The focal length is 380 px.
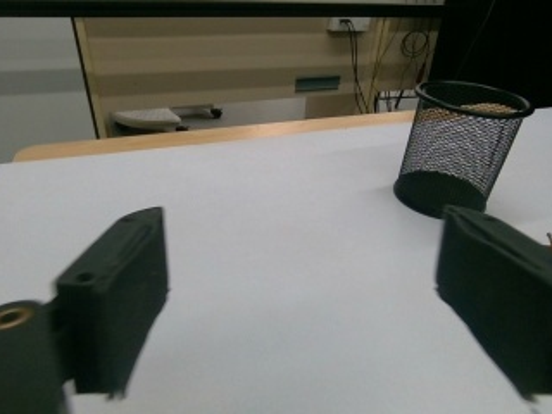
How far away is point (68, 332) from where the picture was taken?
0.063 m

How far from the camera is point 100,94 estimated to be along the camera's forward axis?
52.43 inches

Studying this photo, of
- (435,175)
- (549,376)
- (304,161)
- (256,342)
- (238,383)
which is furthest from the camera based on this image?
(304,161)

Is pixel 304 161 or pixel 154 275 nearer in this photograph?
pixel 154 275

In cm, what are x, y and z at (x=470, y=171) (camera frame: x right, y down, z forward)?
(15.6, -2.9, 30.7)

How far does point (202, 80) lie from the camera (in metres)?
1.443

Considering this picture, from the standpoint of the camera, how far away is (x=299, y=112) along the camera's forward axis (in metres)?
2.306

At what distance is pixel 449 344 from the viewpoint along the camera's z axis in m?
0.221

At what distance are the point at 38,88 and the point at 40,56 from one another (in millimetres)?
107

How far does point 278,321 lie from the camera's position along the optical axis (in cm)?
22.6

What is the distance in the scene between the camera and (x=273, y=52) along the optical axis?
1.477 m

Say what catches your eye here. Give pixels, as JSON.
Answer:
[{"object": "mesh cup", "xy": [461, 147]}]

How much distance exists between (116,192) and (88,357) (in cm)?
30.1

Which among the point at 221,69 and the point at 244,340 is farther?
the point at 221,69

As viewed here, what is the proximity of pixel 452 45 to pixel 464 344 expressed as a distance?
1488 millimetres

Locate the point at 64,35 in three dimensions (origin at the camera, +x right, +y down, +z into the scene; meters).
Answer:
(-0.675, -0.548, 1.163)

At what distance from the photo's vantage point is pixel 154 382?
0.615 ft

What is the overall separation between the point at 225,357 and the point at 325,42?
154.3cm
